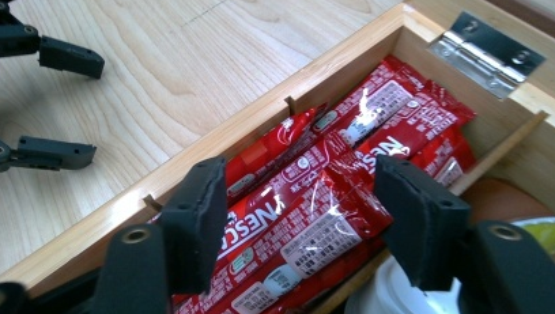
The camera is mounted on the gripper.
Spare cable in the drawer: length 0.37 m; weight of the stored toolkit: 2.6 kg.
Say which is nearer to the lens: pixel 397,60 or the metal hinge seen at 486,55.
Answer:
The metal hinge seen at 486,55.
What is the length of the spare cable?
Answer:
The spare cable is 0.37 m long.
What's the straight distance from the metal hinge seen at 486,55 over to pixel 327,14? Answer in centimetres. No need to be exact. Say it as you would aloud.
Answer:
Fifteen centimetres.
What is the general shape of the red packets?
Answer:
Long and rectangular
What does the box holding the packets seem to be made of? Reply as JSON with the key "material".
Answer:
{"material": "wood"}
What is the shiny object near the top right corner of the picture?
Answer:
A metal hinge
